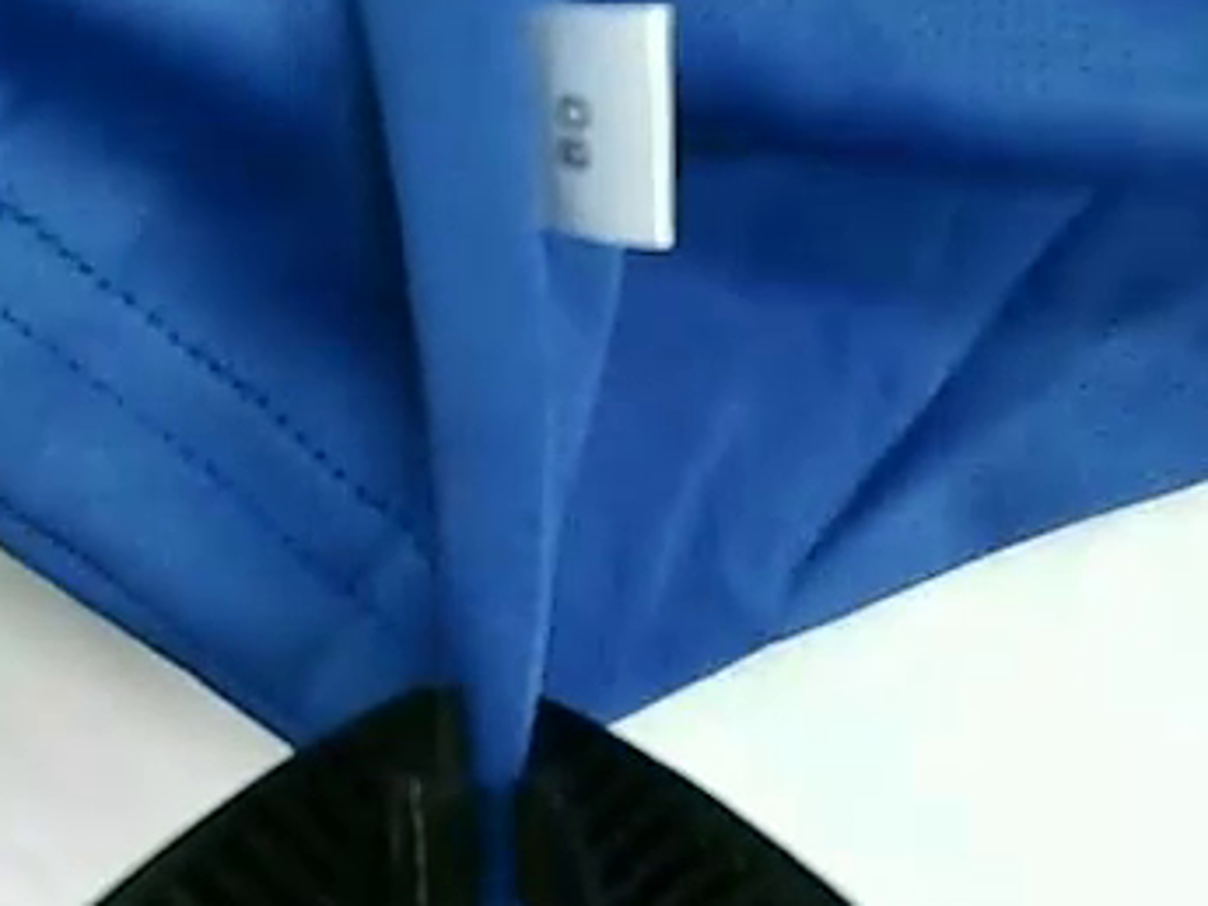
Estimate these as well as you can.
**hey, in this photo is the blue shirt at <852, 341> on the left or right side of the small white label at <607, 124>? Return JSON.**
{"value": "right"}

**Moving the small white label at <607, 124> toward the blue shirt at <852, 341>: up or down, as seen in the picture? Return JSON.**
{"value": "down"}

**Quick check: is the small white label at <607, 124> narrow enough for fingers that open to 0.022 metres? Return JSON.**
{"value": true}

